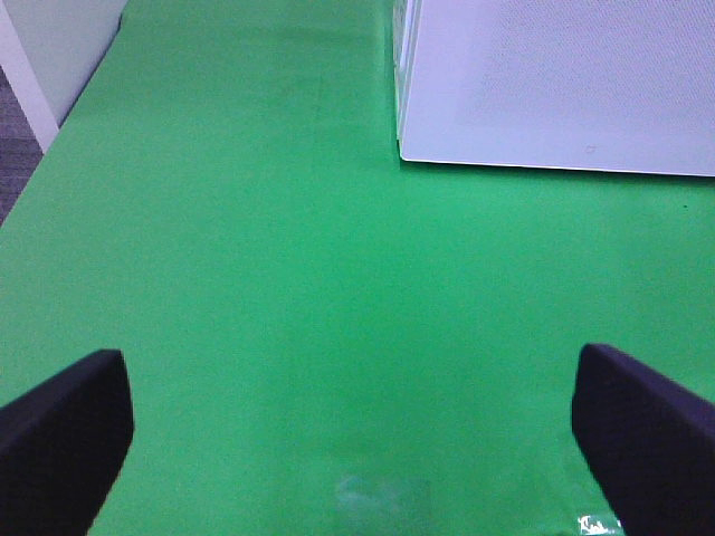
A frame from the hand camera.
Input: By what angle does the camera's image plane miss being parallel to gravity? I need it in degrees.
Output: 51
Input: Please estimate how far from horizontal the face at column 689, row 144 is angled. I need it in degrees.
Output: 89
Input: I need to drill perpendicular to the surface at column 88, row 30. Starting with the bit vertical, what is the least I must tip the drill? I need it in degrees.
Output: 90
